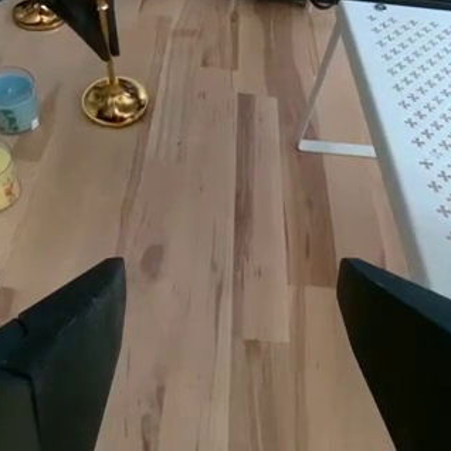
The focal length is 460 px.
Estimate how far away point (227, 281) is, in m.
0.369
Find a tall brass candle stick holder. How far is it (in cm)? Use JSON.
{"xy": [114, 98], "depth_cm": 46.7}
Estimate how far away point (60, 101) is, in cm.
48.1
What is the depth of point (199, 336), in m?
0.338
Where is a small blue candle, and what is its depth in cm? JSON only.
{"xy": [7, 84], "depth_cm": 43.4}
